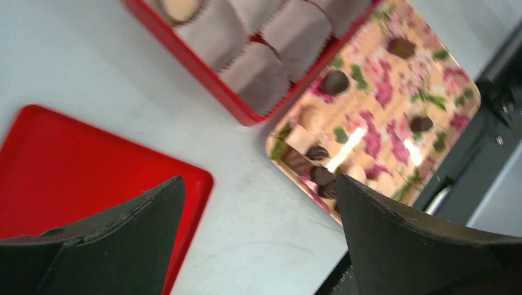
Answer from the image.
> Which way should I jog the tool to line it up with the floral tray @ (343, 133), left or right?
Right.
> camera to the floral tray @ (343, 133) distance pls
34.6 cm.
